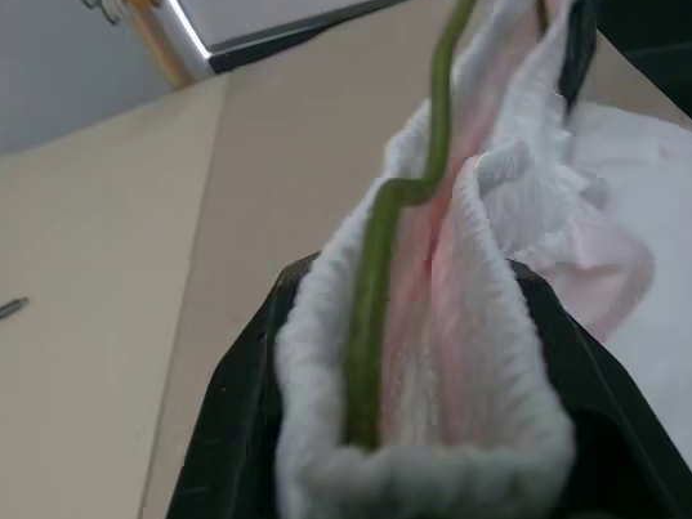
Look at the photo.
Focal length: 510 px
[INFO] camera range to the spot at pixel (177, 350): 371 mm.
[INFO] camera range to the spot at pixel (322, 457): 81 mm.
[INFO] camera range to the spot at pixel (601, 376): 79 mm.
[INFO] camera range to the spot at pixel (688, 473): 66 mm.
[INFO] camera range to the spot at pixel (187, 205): 493 mm.
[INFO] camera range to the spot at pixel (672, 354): 237 mm.
